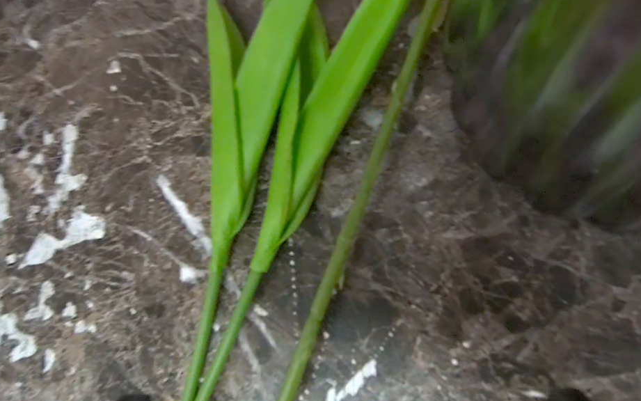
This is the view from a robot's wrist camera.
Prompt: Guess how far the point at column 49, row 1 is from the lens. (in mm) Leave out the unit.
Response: 242

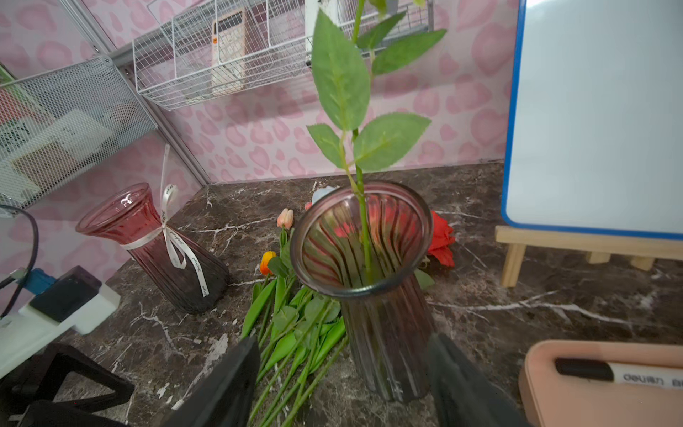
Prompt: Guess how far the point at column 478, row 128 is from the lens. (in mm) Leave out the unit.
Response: 500

